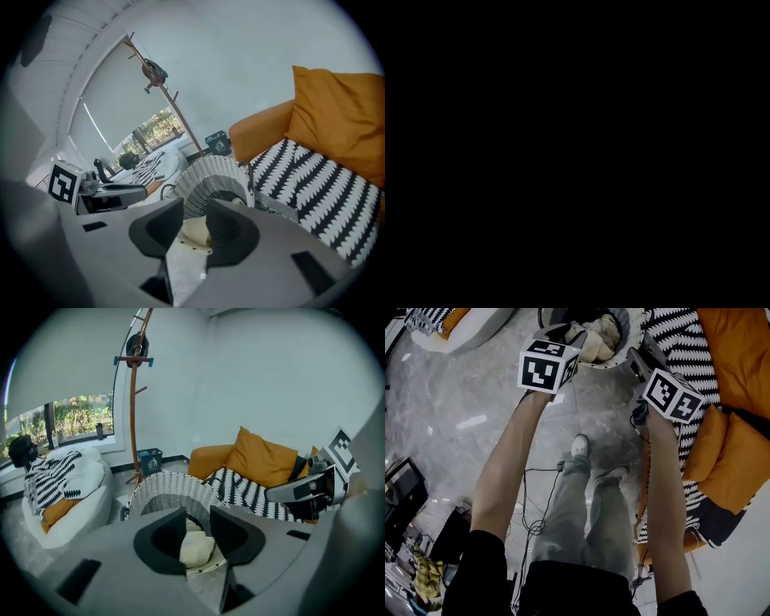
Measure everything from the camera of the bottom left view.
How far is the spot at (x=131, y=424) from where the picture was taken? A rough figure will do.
Around 49 cm
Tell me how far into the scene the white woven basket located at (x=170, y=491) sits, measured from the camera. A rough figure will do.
Around 49 cm
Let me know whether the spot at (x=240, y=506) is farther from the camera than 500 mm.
Nope
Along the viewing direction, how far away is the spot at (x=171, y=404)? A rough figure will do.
Around 99 cm
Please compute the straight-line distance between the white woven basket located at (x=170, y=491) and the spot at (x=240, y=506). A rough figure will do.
Around 37 cm
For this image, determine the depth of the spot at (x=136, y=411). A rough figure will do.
Around 79 cm
